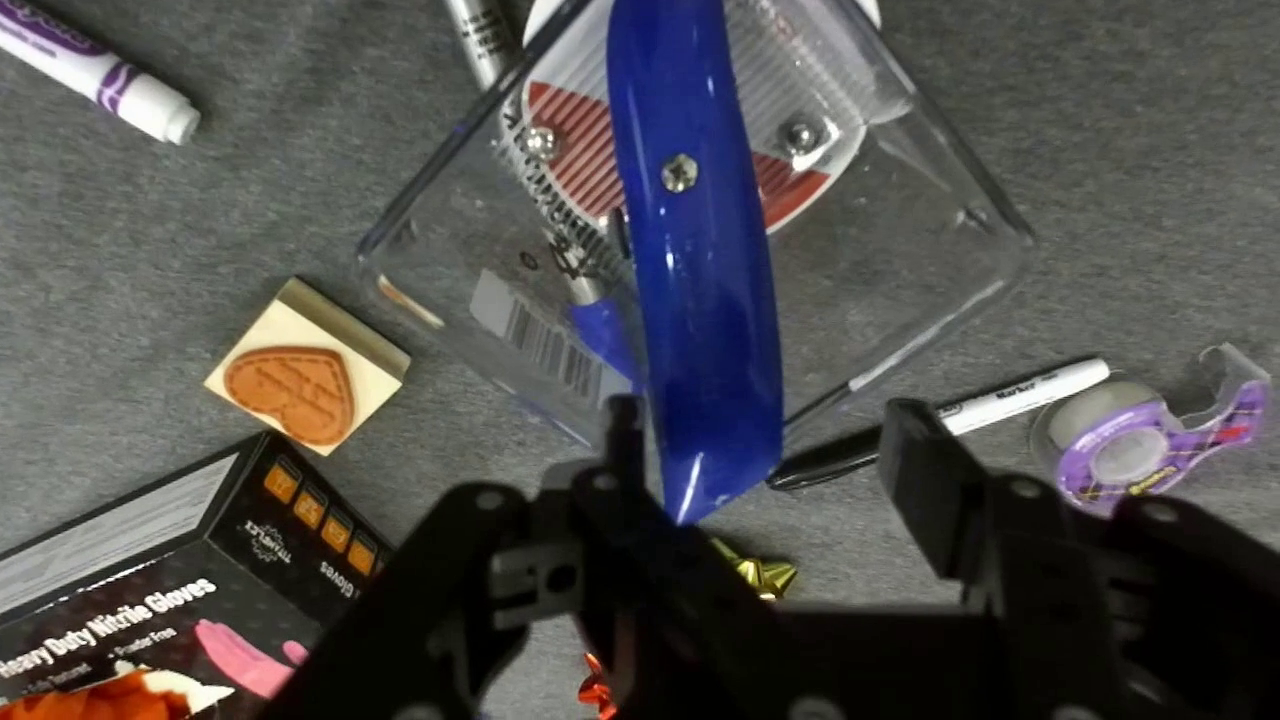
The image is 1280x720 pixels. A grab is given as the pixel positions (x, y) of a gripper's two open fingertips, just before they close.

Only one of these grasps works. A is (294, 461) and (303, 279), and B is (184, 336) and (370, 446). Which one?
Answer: B

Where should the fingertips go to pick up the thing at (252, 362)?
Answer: [[207, 304], [407, 413]]

